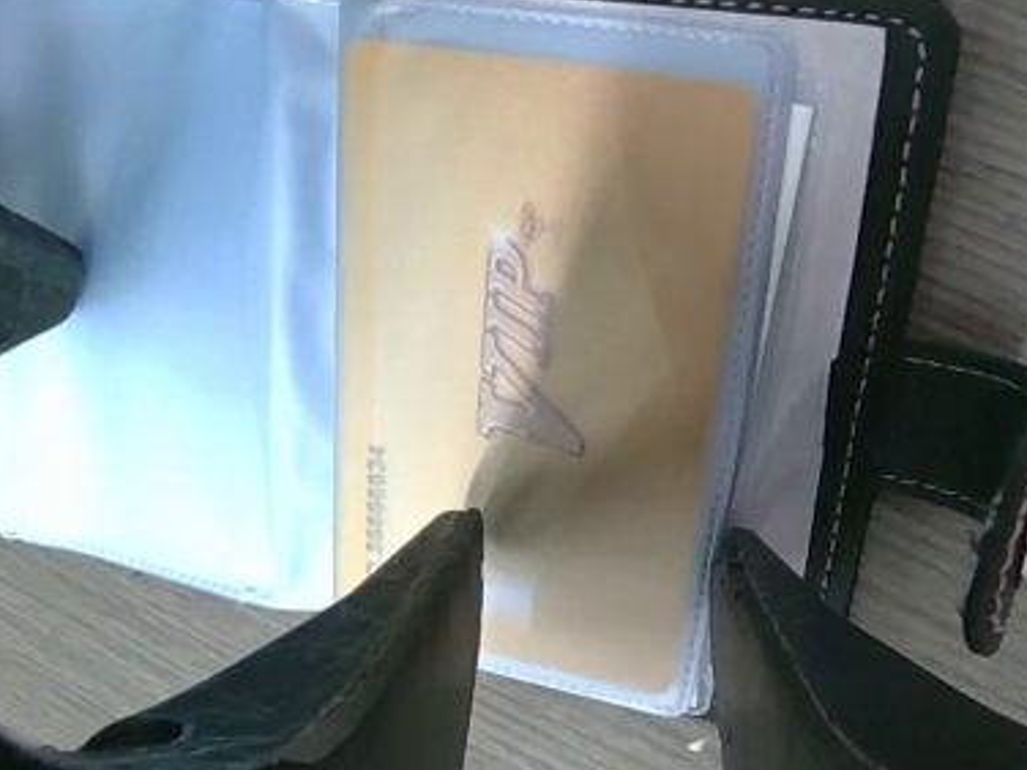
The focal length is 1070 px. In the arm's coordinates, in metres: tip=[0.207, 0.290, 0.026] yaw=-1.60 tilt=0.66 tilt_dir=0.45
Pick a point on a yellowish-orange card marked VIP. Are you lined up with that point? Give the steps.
Yellowish-orange card marked VIP: at (542, 214)
Spot straight below the gripper: (594, 544)
Error right in the picture ~ -0.006 m
Error up in the picture ~ 0.046 m
Picture right, in the arm's axes = (cos(yaw), sin(yaw)) = (cos(-1.60), sin(-1.60)) = (-0.029, -1.000)
Picture up, in the arm's axes = (-sin(yaw), cos(yaw)) = (1.000, -0.029)
Move = error right * picture right + error up * picture up = -0.006 * (-0.029, -1.000) + 0.046 * (1.000, -0.029) = (0.046, 0.005) m
Goal = tip + move = (0.207, 0.290) + (0.046, 0.005) = (0.253, 0.295) m
Length of the move = sqrt(0.046**2 + 0.005**2) = 0.046 m
Lined up (within 0.02 m)? 0.046 >= 0.02, so no
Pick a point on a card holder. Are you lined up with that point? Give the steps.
Card holder: at (184, 99)
Spot straight below the gripper: (594, 544)
Error right in the picture ~ -0.062 m
Error up in the picture ~ 0.059 m
Picture right, in the arm's axes = (cos(yaw), sin(yaw)) = (cos(-1.60), sin(-1.60)) = (-0.029, -1.000)
Picture up, in the arm's axes = (-sin(yaw), cos(yaw)) = (1.000, -0.029)
Move = error right * picture right + error up * picture up = -0.062 * (-0.029, -1.000) + 0.059 * (1.000, -0.029) = (0.061, 0.060) m
Goal = tip + move = (0.207, 0.290) + (0.061, 0.060) = (0.268, 0.350) m
Length of the move = sqrt(0.061**2 + 0.060**2) = 0.086 m
Lined up (within 0.02 m)? 0.086 >= 0.02, so no
